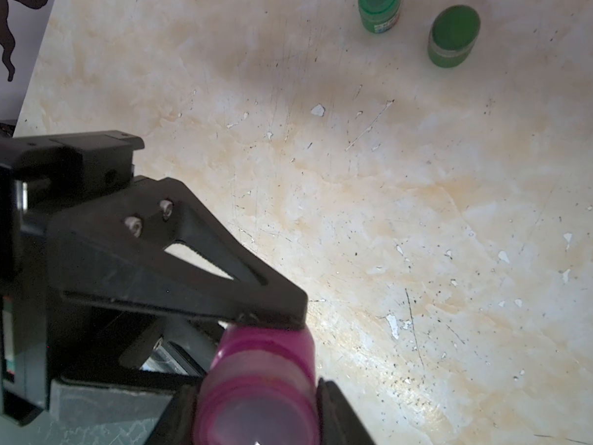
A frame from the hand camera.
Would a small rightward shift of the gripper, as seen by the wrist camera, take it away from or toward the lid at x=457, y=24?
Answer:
toward
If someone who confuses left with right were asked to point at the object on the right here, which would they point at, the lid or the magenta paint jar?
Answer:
the magenta paint jar
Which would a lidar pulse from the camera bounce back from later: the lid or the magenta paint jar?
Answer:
the lid
